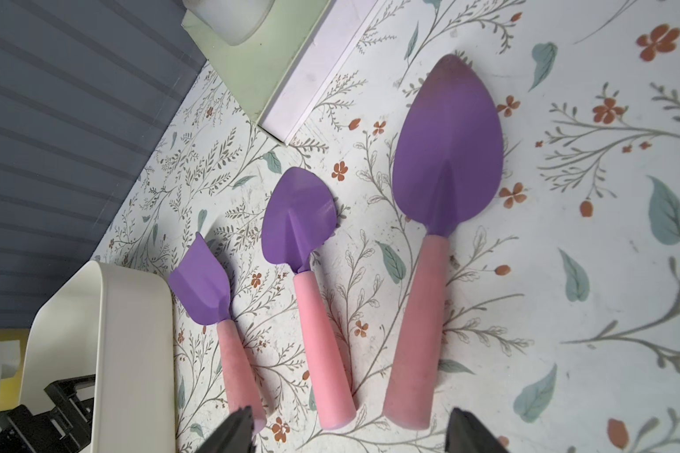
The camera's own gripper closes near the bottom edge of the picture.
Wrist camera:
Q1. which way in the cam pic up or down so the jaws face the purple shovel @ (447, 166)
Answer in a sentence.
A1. Going by the hand-eye camera, the hand must shift toward the purple shovel @ (447, 166) up.

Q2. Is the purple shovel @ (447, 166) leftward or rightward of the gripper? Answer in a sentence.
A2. Relative to the end effector, the purple shovel @ (447, 166) falls on the right.

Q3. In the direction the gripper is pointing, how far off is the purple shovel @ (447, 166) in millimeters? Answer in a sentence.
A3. Along where the gripper points, the separation between its tips and the purple shovel @ (447, 166) is 144 mm.

